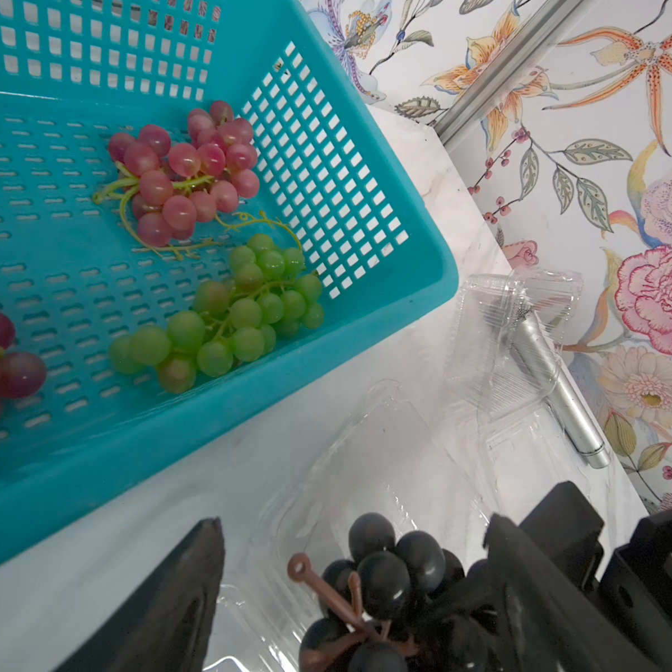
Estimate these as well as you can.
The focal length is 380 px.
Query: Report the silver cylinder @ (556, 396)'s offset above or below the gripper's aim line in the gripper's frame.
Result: down 19.4 centimeters
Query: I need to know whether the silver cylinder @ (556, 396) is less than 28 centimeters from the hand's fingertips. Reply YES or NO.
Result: NO
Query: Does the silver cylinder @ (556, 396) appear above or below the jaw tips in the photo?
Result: above
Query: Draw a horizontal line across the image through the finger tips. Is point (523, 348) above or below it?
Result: above
